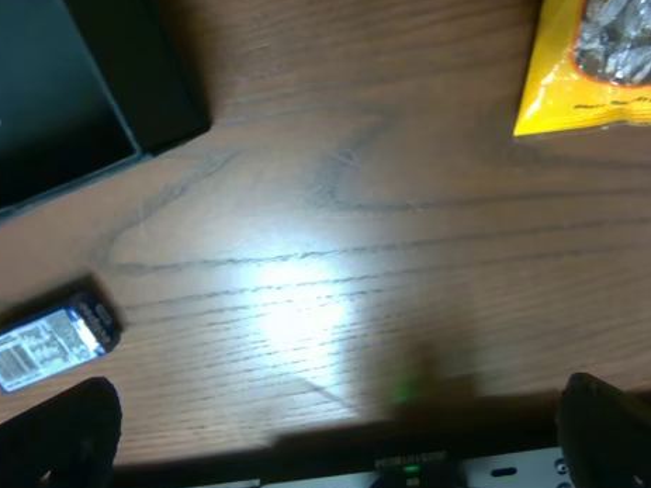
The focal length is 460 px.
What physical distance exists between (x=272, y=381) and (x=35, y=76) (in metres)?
0.217

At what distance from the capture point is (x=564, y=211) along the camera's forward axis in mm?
246

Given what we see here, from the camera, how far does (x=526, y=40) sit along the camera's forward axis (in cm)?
21.7

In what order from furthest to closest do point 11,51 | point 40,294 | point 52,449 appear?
point 40,294
point 11,51
point 52,449

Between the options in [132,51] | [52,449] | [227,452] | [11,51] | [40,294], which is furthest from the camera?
[227,452]

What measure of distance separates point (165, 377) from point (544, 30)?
0.289 m

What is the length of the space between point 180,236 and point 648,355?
291mm

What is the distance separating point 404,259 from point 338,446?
144 millimetres

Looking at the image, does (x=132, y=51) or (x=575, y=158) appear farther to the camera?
(x=575, y=158)

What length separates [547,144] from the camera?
23.4cm

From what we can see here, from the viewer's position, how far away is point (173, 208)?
25.7cm

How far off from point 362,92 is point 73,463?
198 mm

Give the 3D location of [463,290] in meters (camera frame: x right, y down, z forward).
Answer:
(0.081, 0.027, 0.266)

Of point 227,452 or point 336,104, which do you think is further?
point 227,452

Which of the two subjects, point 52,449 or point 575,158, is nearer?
point 52,449

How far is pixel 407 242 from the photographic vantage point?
0.257 meters

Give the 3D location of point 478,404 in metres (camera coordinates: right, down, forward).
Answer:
(0.100, 0.104, 0.294)

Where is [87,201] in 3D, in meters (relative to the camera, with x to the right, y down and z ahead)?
(-0.134, -0.024, 0.259)

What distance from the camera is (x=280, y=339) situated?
0.284 metres

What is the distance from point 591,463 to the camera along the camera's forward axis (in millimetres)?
81

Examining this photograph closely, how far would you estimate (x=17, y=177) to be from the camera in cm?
25.3

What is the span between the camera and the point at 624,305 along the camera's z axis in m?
0.264

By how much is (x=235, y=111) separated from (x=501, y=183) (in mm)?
145
